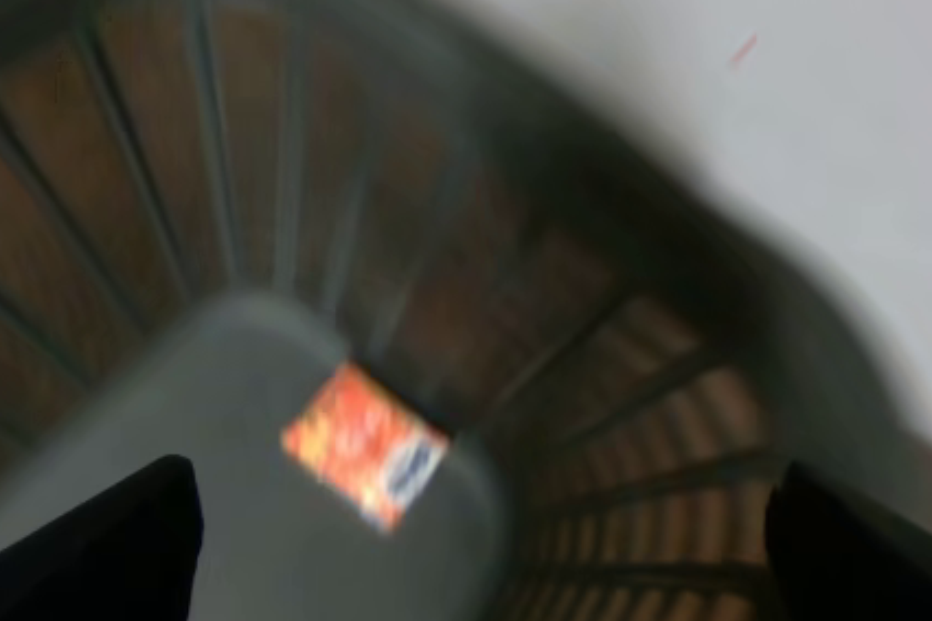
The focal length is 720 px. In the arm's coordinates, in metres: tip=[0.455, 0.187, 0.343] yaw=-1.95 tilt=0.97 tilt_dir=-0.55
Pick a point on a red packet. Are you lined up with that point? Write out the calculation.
Red packet: pixel (356, 439)
Where the gripper would land if it went straight down: (326, 593)
Gap right in the image ≈ 0.008 m
Gap up in the image ≈ 0.080 m
Image right, in the arm's axes = (cos(yaw), sin(yaw)) = (cos(-1.95), sin(-1.95)) = (-0.370, -0.929)
Image up, in the arm's axes = (-sin(yaw), cos(yaw)) = (0.929, -0.370)
Move = gap right × image right + gap up × image up = 0.008 × (-0.370, -0.929) + 0.080 × (0.929, -0.370) = (0.071, -0.037) m
Goal = tip + move = (0.455, 0.187) + (0.071, -0.037) = (0.526, 0.150) m
Length of the move = √(0.071² + (-0.037)²) = 0.080 m
Lined up (within 0.02 m)? 0.080 ≥ 0.02, so no
